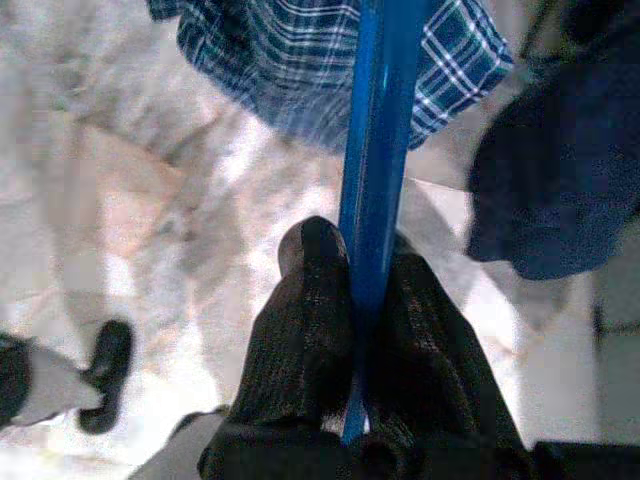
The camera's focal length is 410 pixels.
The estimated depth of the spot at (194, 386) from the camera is 0.700 m.
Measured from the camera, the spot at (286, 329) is 0.061 m away.
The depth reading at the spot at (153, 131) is 0.814 m.
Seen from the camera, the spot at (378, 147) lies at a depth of 0.066 m.
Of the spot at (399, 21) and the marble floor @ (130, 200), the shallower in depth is the spot at (399, 21).
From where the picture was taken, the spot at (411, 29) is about 0.062 m away.
